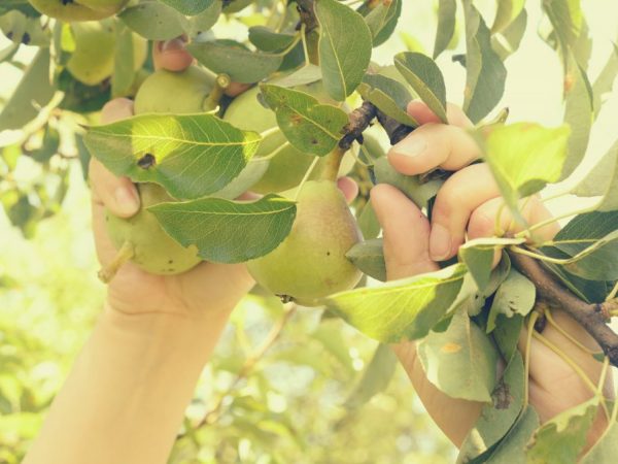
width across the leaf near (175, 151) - 4 cm
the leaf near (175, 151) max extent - 8 cm
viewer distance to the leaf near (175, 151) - 63 cm
